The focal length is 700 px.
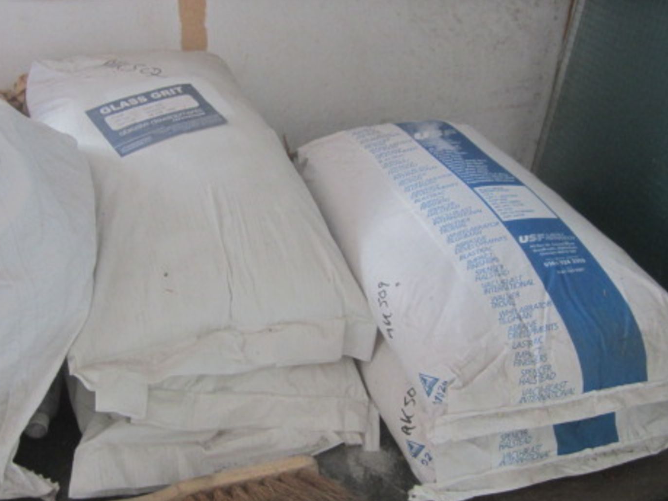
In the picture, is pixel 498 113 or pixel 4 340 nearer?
pixel 4 340

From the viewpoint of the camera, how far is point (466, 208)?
798mm

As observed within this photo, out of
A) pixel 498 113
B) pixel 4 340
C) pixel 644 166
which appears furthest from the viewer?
pixel 498 113

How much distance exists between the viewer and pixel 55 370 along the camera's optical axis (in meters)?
0.65

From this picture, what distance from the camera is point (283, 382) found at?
76 cm

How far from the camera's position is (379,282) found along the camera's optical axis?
77 centimetres

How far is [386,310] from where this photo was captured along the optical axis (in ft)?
2.47

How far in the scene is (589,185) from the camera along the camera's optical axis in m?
1.25

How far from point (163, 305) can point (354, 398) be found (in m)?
0.24

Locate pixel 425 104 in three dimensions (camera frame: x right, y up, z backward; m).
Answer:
(0.16, 0.27, -1.29)

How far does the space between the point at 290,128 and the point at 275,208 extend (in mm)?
477

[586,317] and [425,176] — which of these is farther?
[425,176]

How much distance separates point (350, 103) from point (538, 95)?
0.38 meters

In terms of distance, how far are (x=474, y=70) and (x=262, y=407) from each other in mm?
803

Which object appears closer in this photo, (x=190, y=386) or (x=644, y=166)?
(x=190, y=386)

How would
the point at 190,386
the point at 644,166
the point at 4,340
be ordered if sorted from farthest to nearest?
the point at 644,166 > the point at 190,386 > the point at 4,340

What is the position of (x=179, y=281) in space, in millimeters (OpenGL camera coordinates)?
(-156, -32, -704)

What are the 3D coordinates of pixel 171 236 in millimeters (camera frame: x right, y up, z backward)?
(-171, 14, -730)

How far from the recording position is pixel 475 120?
53.1 inches

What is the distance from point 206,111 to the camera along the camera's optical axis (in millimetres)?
856

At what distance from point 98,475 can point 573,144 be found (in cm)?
99

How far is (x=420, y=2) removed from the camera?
118 cm

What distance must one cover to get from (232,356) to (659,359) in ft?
1.42
